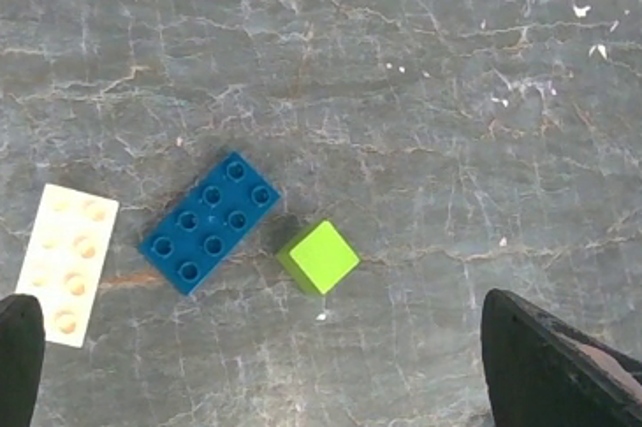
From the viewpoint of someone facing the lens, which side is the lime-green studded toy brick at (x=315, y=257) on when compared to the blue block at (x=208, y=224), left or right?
left
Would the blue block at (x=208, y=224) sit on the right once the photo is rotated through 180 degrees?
yes
